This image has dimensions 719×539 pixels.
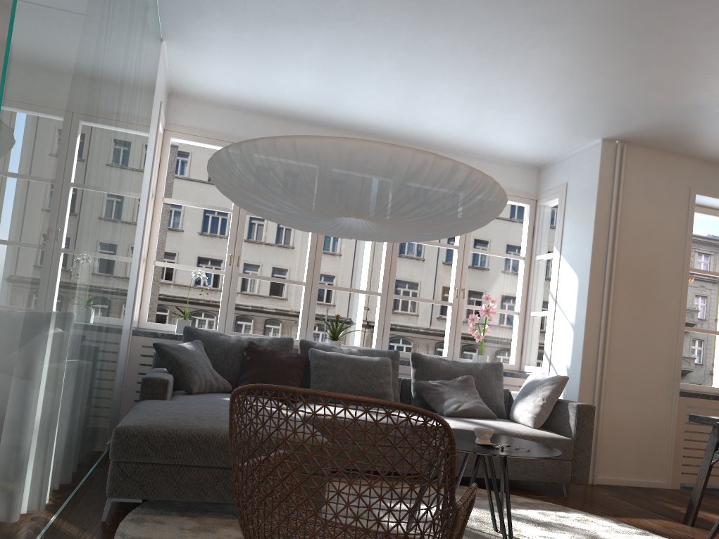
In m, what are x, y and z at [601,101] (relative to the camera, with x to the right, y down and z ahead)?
(1.72, -1.19, 4.52)

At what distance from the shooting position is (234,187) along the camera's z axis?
9.49 ft

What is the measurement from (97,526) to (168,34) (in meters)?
3.18

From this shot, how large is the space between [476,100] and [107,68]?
2904 mm

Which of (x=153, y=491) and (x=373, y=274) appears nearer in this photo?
(x=153, y=491)

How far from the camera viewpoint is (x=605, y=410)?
4.95m

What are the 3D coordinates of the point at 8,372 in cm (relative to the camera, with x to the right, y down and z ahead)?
(-95, 28, 167)

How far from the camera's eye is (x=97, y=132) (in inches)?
99.0

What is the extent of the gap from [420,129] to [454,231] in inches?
100

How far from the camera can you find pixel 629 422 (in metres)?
5.00

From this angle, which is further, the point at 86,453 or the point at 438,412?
the point at 438,412

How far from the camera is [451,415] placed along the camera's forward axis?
444cm

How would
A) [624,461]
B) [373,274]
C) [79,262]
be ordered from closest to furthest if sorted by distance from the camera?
[79,262]
[624,461]
[373,274]

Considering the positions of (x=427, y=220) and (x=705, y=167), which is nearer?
(x=427, y=220)

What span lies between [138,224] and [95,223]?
1.63m

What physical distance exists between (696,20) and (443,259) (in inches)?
2073

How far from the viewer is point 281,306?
59.6 m

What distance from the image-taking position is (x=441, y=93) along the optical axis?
4683 mm

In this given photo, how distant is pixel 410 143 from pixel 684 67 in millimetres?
2400

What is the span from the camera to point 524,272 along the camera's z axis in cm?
594

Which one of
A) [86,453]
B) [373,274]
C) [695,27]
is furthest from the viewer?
[373,274]

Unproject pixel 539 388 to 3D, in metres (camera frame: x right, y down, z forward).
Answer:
(1.33, 0.88, 4.53)

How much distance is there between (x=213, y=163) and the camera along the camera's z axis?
2824 millimetres
